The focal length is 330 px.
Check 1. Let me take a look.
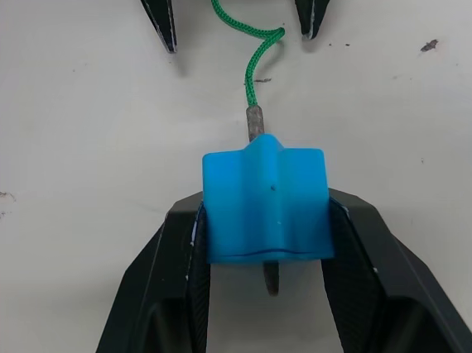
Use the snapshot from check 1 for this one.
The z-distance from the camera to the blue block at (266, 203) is 0.075 meters.
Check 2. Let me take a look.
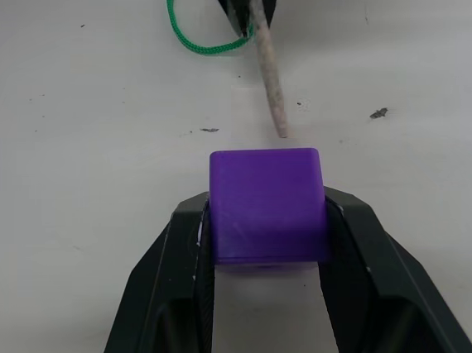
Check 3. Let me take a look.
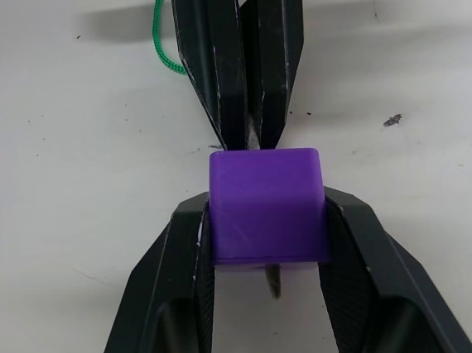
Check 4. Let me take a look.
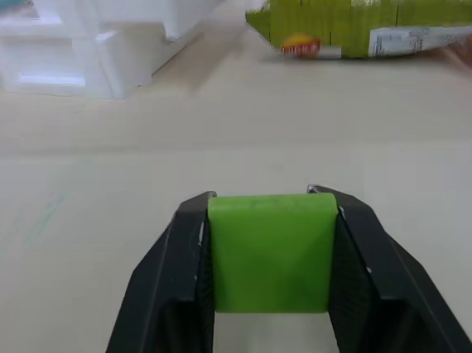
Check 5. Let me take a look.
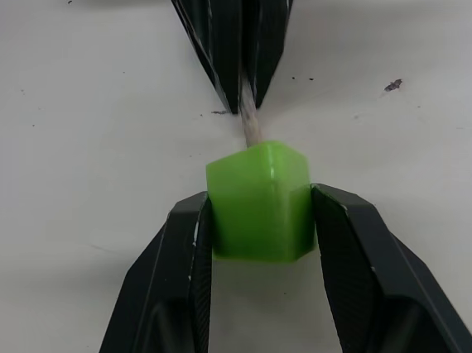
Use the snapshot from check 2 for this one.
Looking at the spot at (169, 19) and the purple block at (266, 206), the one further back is the spot at (169, 19).
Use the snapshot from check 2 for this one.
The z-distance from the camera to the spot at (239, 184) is 0.082 meters.
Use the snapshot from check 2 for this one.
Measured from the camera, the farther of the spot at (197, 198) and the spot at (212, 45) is the spot at (212, 45).
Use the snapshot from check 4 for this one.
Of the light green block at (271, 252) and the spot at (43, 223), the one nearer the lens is the light green block at (271, 252).
